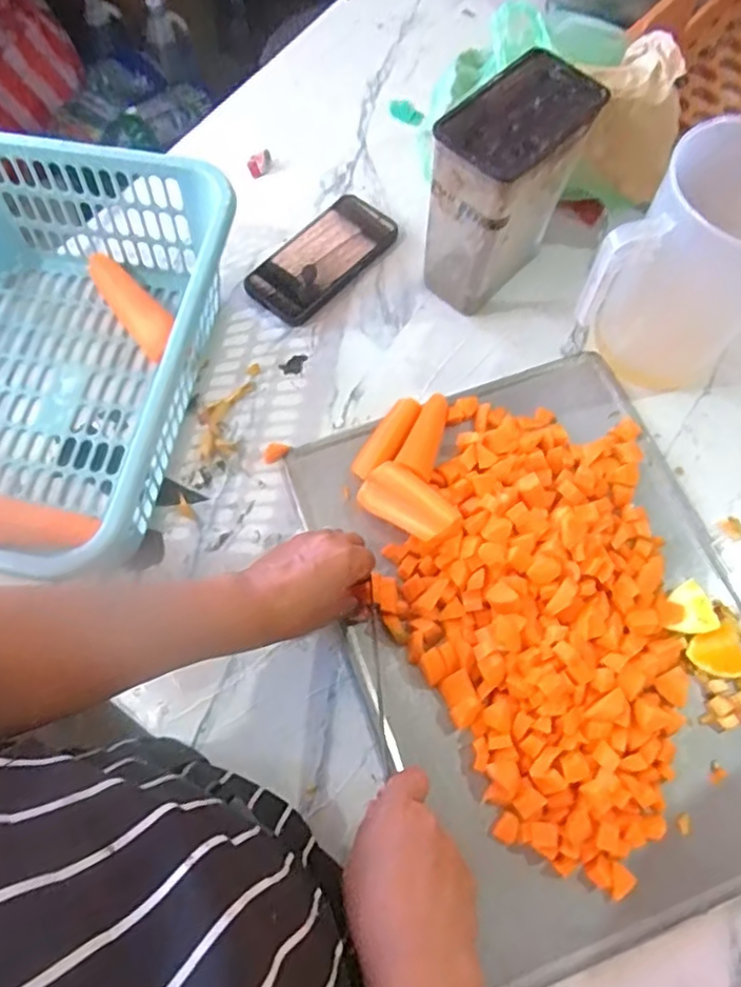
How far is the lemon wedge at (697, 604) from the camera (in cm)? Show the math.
Edge pixels: (692, 579), (692, 635)
Physical size parallel to the image plane ≈ 4.6 cm
Size in the image = 635 − 579 = 56 px
Focal length ≈ 630 px
Depth = focal length × physical size / size in the image = 630 × 4.6 / 56 = 51.8 cm
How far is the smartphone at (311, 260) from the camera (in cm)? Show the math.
Edge pixels: (264, 309), (377, 210)
Physical size parallel to the image plane ≈ 16.2 cm
Size in the image = √((377 − 264)² + (309 − 210)²) = 150 px
Depth = focal length × physical size / size in the image = 630 × 16.2 / 150 = 68.0 cm
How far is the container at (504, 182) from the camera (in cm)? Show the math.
Edge pixels: (550, 52), (435, 295)
Physical size parallel to the image plane ≈ 24.7 cm
Size in the image = √((550 − 435)² + (295 − 52)²) = 269 px
Depth = focal length × physical size / size in the image = 630 × 24.7 / 269 = 57.8 cm
